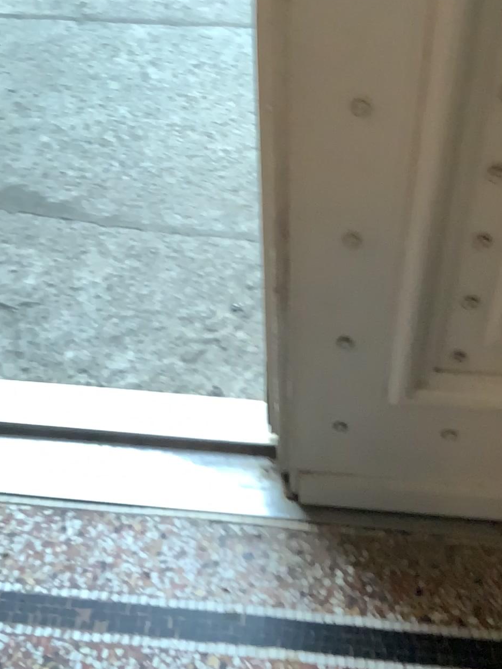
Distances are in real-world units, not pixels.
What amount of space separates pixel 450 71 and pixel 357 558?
0.85 meters

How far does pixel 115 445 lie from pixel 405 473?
56 centimetres

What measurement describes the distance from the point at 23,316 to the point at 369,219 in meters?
1.06

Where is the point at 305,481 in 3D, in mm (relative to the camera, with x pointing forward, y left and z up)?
(1504, -95, -258)

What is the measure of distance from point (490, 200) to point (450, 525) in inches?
26.0

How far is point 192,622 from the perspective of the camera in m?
1.39

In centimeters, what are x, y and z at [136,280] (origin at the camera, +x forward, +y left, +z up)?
(200, 26, 12)

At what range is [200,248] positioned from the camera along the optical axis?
207cm

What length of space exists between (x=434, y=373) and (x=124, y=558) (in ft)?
2.07

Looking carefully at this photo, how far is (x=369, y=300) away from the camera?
118 centimetres

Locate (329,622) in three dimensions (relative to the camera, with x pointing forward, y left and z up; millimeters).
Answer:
(1376, -126, -463)

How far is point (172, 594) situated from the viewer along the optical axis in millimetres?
1430

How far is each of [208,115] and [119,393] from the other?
3.56 ft

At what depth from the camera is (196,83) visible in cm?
265

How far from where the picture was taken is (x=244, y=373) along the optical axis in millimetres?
1772

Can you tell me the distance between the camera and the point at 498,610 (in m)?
1.38

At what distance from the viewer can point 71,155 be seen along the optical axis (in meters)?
2.39

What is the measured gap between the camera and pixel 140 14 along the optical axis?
9.86 feet
